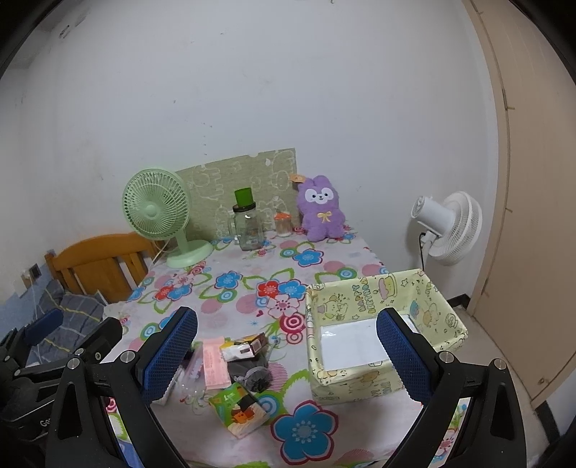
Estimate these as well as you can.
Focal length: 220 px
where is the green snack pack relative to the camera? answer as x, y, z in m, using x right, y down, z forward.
[-0.062, 0.213, 0.227]

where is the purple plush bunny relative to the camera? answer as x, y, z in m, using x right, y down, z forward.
[0.111, -0.075, 0.660]

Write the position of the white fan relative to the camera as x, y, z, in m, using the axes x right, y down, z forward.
[0.589, -0.083, 0.619]

